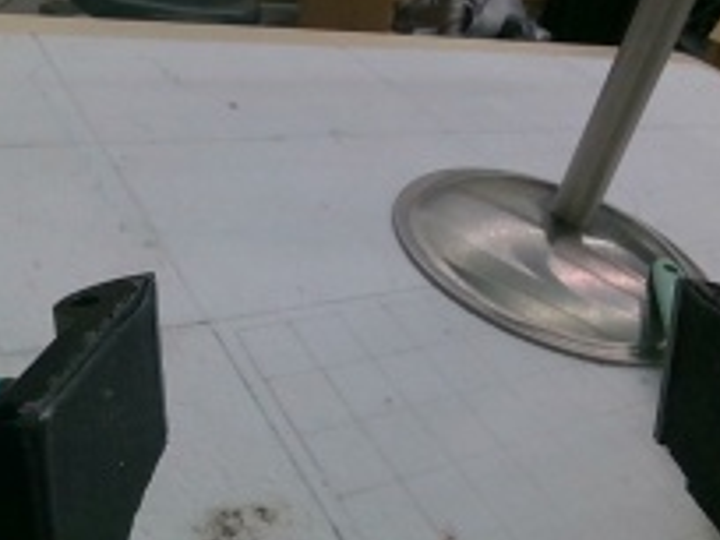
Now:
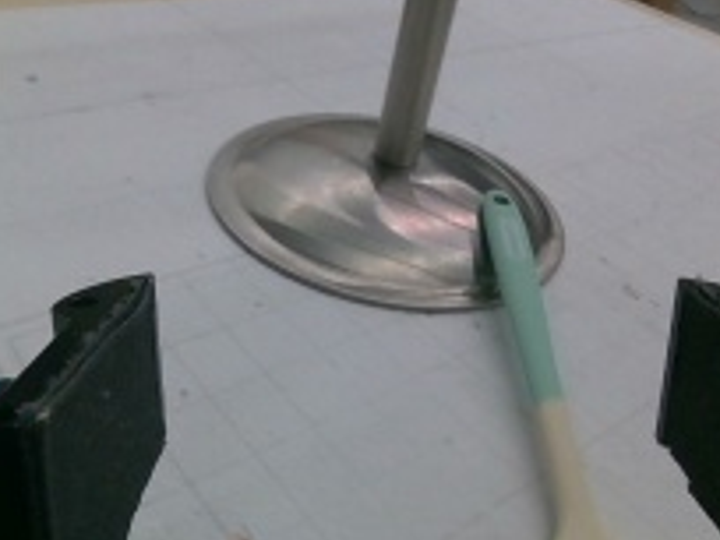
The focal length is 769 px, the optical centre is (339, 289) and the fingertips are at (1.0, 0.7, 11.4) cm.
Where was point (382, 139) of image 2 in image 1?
[564, 195]
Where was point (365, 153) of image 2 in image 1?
[535, 210]
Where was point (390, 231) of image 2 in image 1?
[560, 284]
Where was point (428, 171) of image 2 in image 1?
[596, 234]
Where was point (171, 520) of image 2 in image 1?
[386, 508]
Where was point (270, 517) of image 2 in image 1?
[470, 519]
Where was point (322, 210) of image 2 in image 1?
[496, 257]
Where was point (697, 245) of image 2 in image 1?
out of view
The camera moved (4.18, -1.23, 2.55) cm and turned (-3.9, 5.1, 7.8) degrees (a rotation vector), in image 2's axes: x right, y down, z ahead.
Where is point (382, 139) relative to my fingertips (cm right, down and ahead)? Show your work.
In image 1: (564, 195)
Lens distortion: small
Corrected for the turn = (564, 195) rotated by (3.9, -5.1, -7.8) degrees = (476, 119)
Shift in x = 476 - 382 = 94 px
Pixels from centre = 476 - 339 = 137 px
Depth = (focal length · move right - pixels from centre · move ahead) / shift = (769 · 4.18 - 137 · 2.55) / 94 = (3214.42 - 349.35) / 94 = 2865.07 / 94 = 30.5 cm
Right of the camera = (x - centre x) · depth / focal length = (382 - 339) · 30.5 / 769 = 1.7 cm
Down from the camera = (y - centre y) · depth / focal length = (139 - 289) · 30.5 / 769 = -5.9 cm
Offset = (right, down, depth) - fingertips = (1.7, -5.9, 30.5) - (1.0, 0.7, 11.4) = (0.7, -6.6, 19.1) cm
Would the fingertips close on that exact spot? no
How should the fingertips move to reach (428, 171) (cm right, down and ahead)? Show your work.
In image 1: (596, 234)
Lens distortion: small
Corrected for the turn = (596, 234) rotated by (3.9, -5.1, -7.8) degrees = (511, 154)
Shift in x = 511 - 428 = 83 px
Pixels from centre = 511 - 339 = 172 px
Depth = (focal length · move right - pixels from centre · move ahead) / shift = (769 · 4.18 - 172 · 2.55) / 83 = (3214.42 - 438.6) / 83 = 2775.82 / 83 = 33.4 cm
Right of the camera = (x - centre x) · depth / focal length = (428 - 339) · 33.4 / 769 = 3.9 cm
Down from the camera = (y - centre y) · depth / focal length = (171 - 289) · 33.4 / 769 = -5.1 cm
Offset = (right, down, depth) - fingertips = (3.9, -5.1, 33.4) - (1.0, 0.7, 11.4) = (2.9, -5.8, 22.0) cm
Would the fingertips close on that exact spot? no
